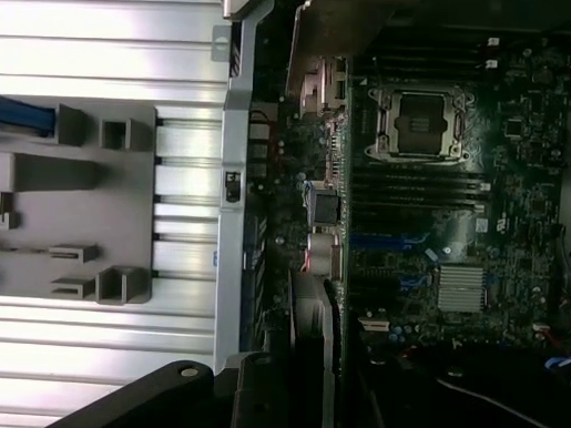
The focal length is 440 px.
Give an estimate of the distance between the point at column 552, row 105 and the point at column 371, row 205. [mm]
About 198 millimetres, straight-line.
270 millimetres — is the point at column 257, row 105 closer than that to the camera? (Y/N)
N.
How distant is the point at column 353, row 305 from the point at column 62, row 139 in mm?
Roughly 323 millimetres.
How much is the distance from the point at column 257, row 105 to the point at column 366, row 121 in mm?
They're about 107 millimetres apart.
